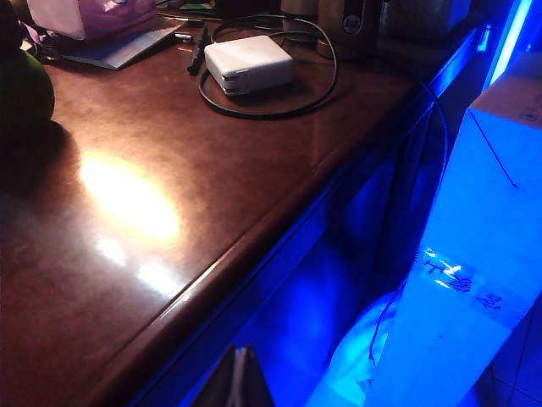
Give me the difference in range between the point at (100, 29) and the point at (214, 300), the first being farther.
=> about 0.273 metres
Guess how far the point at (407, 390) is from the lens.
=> about 0.564 metres
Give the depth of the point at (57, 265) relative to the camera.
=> about 0.234 metres
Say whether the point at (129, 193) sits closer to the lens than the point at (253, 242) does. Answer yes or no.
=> no
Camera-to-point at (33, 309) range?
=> about 0.211 metres
